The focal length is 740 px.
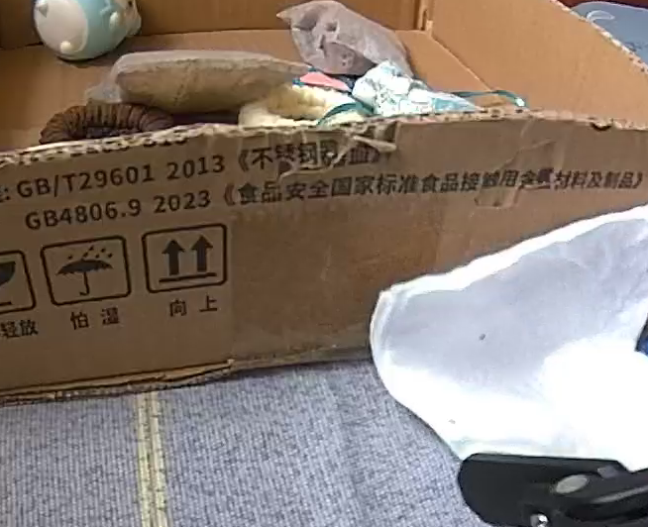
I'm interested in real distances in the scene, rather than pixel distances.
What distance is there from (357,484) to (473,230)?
0.073m

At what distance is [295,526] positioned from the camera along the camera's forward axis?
17.3 cm

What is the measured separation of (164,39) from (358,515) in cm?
28.5

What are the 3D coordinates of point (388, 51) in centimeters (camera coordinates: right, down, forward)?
(3.1, -9.7, 32.5)

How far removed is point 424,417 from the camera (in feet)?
0.650

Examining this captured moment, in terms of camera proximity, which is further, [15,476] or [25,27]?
[25,27]

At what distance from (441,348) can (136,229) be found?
85mm

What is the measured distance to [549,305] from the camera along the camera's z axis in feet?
0.639

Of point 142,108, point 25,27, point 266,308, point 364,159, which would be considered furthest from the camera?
point 25,27

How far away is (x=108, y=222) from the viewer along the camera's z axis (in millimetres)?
165

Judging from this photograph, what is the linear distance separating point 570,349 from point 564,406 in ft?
0.053

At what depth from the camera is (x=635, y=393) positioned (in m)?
0.207

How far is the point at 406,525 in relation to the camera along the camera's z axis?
0.580 ft

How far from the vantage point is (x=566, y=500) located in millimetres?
141

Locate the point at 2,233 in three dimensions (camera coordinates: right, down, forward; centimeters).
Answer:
(-7.2, -0.9, 15.7)

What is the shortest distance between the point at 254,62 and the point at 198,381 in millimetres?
120

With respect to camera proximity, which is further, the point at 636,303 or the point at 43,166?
the point at 636,303

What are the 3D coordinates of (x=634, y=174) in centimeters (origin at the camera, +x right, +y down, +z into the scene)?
(8.8, -2.8, 19.7)

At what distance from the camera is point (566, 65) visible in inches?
11.36

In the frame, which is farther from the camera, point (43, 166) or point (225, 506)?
point (225, 506)

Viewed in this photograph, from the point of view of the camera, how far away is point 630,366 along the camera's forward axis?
0.690ft

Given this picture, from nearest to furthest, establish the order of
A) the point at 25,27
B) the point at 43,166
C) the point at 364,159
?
the point at 43,166 → the point at 364,159 → the point at 25,27

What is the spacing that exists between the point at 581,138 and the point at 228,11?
0.828 ft
